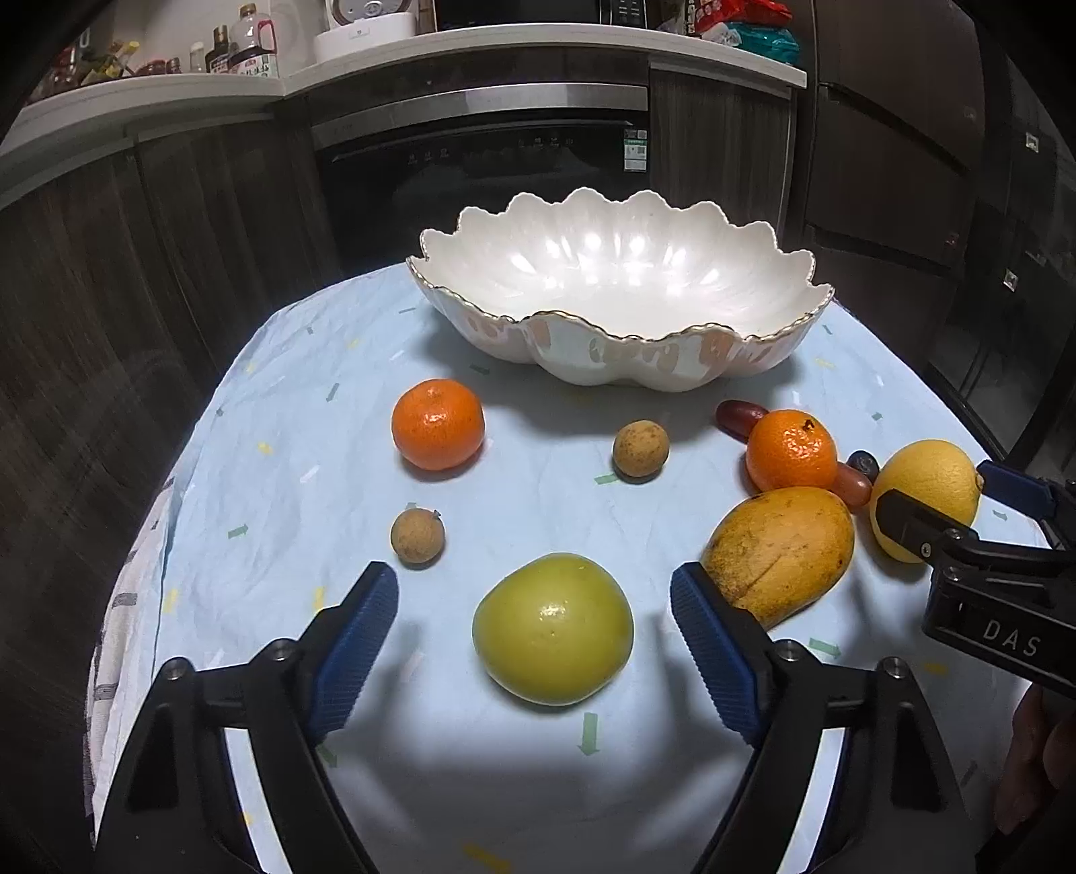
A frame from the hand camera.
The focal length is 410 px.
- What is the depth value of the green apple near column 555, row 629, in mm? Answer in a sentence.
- The camera is separated from the green apple near column 555, row 629 by 100 mm.
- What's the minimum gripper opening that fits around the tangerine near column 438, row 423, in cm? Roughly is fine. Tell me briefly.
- The tangerine near column 438, row 423 measures 4 cm across.
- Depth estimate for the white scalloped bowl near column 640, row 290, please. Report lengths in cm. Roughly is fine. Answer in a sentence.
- Seen from the camera, the white scalloped bowl near column 640, row 290 lies at a depth of 32 cm.
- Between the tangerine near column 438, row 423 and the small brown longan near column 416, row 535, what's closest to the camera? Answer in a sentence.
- The nearer to the camera, of the tangerine near column 438, row 423 and the small brown longan near column 416, row 535, is the small brown longan.
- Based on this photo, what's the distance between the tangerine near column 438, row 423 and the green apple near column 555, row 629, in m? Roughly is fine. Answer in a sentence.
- Taking depth into account, the tangerine near column 438, row 423 and the green apple near column 555, row 629 are 0.11 m apart.
